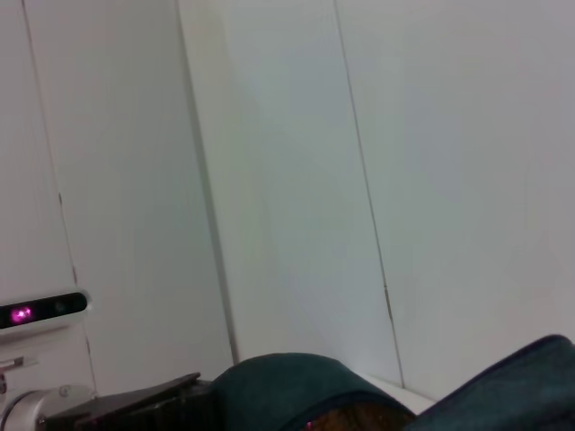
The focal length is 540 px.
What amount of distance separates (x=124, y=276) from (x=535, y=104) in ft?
3.94

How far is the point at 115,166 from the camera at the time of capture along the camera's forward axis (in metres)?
1.45

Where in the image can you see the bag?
[287,391]

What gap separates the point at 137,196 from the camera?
1473 mm

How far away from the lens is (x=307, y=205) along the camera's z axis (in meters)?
0.95

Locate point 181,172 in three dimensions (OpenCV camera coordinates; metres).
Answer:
(-0.310, -0.124, 1.510)

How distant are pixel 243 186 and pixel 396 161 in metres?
0.60

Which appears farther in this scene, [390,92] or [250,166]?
[250,166]

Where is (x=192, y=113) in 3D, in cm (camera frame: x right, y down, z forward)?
(-28.0, -28.9, 151.2)

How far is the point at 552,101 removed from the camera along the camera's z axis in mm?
503

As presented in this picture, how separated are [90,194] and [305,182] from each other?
0.74 metres

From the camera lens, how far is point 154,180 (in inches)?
58.52

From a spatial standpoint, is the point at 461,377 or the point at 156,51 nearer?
the point at 461,377

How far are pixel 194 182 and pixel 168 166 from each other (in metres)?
0.08

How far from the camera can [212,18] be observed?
125.2cm

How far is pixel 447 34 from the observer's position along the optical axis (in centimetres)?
59.5

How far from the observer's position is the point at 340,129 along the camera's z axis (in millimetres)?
813

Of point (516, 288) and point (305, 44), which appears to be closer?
point (516, 288)
